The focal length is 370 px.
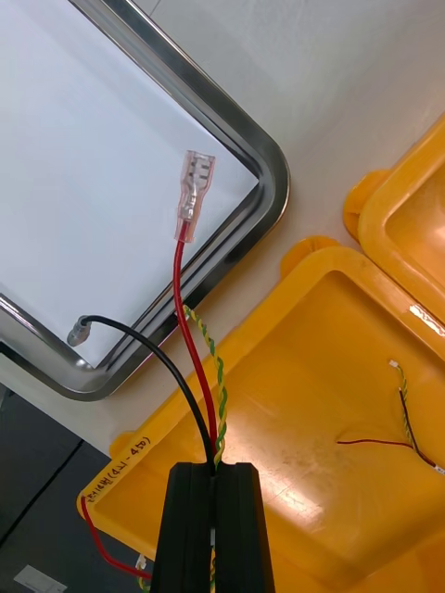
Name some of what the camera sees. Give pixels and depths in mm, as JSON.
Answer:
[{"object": "shiny metal tray", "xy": [272, 181], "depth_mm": 235}]

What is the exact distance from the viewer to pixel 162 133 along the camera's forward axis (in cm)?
25.2

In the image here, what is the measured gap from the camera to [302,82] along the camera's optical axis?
23.8 centimetres

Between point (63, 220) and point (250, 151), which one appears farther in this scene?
point (63, 220)

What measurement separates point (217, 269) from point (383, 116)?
0.150 metres

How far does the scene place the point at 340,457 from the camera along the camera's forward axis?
1.119 feet

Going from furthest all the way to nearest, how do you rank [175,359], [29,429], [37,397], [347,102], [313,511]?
1. [29,429]
2. [313,511]
3. [37,397]
4. [175,359]
5. [347,102]

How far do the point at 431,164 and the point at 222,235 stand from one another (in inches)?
5.41

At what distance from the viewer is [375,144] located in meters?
0.247

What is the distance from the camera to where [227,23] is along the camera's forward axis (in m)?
0.228

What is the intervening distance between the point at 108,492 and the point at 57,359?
0.126m

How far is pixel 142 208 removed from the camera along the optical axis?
27.2 cm

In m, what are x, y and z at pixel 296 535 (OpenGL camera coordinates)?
(0.086, -0.253, -0.383)

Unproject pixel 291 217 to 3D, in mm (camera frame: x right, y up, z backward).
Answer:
(57, 58, -269)

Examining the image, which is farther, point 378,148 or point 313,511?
point 313,511

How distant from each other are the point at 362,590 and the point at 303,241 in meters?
0.398

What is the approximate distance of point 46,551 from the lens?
4.575ft

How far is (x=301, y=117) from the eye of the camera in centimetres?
24.5
